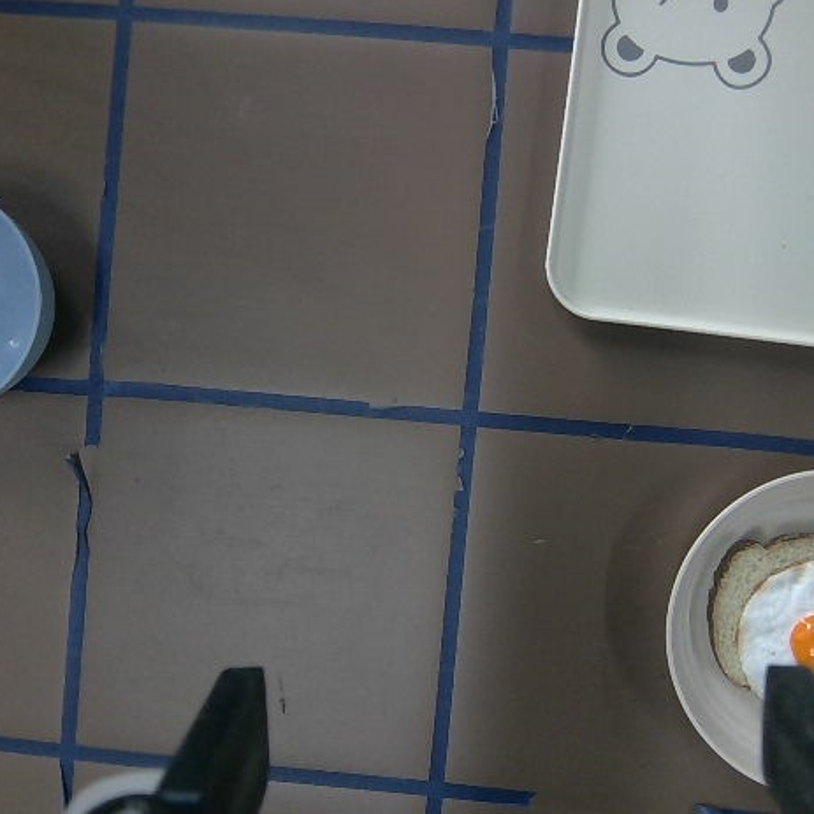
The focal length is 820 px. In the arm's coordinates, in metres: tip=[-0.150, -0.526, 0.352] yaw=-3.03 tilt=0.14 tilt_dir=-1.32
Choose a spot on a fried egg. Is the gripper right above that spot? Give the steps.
Fried egg: pixel (813, 616)
Spot straight below the gripper: (481, 501)
Offset right in the image ≈ 0.195 m
Offset up in the image ≈ -0.069 m
Image right, in the arm's axes = (cos(yaw), sin(yaw)) = (cos(-3.03), sin(-3.03)) = (-0.994, -0.111)
Image up, in the arm's axes = (-sin(yaw), cos(yaw)) = (0.111, -0.994)
Move = offset right * image right + offset up * image up = 0.195 * (-0.994, -0.111) + (-0.069) * (0.111, -0.994) = (-0.201, 0.047) m
Goal = tip + move = (-0.150, -0.526) + (-0.201, 0.047) = (-0.351, -0.479) m
Distance to move = sqrt((-0.201)^2 + 0.047^2) = 0.206 m
Lined up (within 0.02 m)? 0.206 >= 0.02, so no
